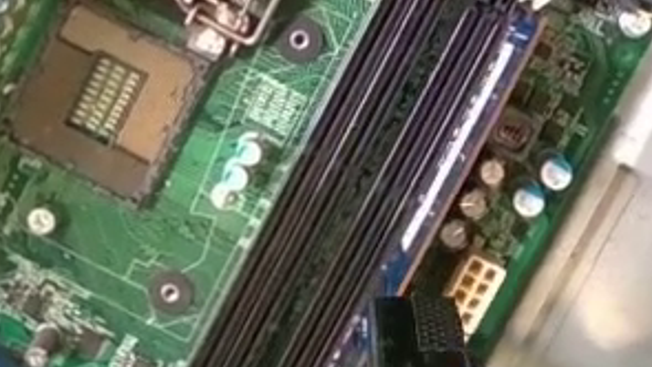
Q: Is the CPU socket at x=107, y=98 thinner than 2.7cm across? (yes/no)
A: no
Q: Which way sideways should the motherboard at x=58, y=85 move so that it sits halfway across the photo horizontally?
A: right
